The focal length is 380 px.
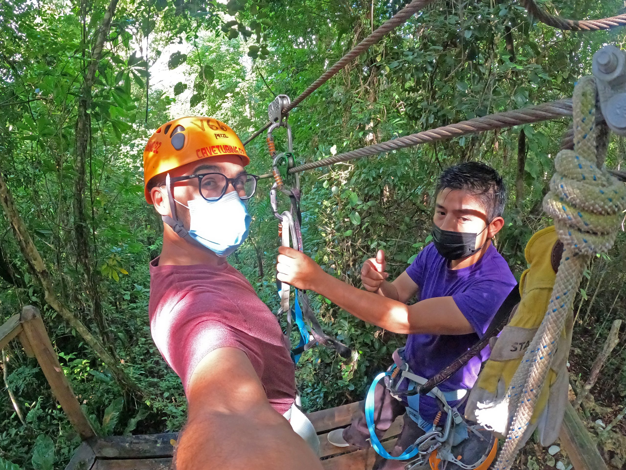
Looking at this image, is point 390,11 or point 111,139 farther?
point 111,139

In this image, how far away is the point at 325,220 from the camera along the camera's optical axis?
2.95m

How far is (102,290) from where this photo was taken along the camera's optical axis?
117 inches

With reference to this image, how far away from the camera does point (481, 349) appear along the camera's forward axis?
1.27m

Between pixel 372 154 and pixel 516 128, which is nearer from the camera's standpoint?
pixel 372 154

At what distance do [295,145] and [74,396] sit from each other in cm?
362

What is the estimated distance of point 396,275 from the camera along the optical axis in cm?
272

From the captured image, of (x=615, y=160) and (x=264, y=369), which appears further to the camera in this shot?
(x=615, y=160)

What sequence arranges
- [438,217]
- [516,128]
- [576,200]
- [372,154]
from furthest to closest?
[516,128] → [438,217] → [372,154] → [576,200]

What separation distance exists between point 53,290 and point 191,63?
2.15 metres

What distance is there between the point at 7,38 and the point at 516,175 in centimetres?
364

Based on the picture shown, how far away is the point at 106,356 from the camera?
8.84 ft

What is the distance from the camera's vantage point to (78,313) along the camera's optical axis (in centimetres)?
294

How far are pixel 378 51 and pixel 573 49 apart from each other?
1.19 meters

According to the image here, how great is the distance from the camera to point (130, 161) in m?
4.94

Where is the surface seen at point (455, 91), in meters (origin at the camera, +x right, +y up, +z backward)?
(0.89, 0.90, -2.37)

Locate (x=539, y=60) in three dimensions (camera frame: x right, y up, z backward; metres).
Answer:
(1.38, 1.06, -2.30)

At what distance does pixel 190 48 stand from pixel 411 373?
33.8 feet

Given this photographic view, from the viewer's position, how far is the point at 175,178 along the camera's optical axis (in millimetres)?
1302

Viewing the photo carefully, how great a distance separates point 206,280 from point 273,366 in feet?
1.16

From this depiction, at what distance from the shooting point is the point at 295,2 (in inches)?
126

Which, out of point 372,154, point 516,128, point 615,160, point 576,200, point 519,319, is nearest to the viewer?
point 576,200

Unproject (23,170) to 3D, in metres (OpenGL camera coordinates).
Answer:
(-2.11, 0.47, -2.75)
